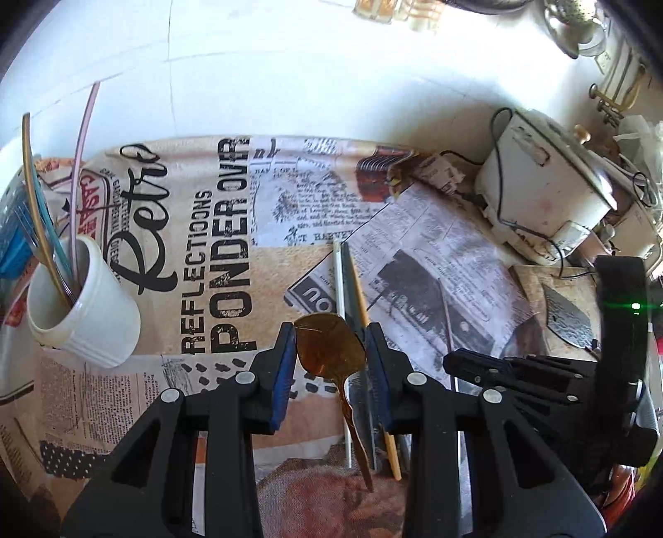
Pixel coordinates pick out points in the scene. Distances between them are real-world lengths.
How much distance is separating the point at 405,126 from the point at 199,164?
1.043 ft

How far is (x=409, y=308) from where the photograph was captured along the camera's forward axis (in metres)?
0.257

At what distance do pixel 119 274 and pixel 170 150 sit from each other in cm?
16.6

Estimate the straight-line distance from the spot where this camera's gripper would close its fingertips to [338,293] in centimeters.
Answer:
12.0

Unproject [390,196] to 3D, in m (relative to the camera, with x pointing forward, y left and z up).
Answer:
(0.362, -0.086, 0.104)

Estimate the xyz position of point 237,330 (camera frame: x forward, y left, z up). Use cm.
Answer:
(21.0, 8.4, -5.7)

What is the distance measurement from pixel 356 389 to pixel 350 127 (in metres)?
0.343

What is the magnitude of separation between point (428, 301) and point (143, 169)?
41.8cm

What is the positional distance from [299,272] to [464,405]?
21.0 cm

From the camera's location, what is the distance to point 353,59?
24.6 cm

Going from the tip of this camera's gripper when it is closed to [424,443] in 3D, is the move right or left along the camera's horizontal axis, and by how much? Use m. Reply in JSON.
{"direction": "right", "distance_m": 0.024}

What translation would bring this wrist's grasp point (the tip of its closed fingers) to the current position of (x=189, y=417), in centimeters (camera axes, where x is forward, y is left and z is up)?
(-7.0, 4.5, -1.3)

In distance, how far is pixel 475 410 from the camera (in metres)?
0.062

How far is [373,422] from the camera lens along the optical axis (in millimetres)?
186

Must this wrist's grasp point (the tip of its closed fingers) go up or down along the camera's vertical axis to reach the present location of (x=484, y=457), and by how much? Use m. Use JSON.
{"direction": "down", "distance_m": 0.018}

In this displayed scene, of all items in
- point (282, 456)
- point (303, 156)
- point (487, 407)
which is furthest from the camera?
point (303, 156)

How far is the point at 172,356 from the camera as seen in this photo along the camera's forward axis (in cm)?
18.1

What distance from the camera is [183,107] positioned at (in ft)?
0.785

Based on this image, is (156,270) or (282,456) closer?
(282,456)

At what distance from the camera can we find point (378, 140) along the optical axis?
0.369 meters

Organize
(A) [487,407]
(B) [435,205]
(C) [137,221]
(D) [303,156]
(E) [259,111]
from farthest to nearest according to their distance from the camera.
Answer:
(B) [435,205] > (D) [303,156] > (E) [259,111] > (C) [137,221] > (A) [487,407]

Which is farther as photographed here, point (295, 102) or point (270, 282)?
point (295, 102)

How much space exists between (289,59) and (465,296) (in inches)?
14.43

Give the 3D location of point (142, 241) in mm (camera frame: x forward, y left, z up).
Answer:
(233, 219, 29)

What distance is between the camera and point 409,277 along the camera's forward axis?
28.0cm

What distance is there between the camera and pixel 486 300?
29.0cm

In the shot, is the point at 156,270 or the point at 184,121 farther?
the point at 184,121
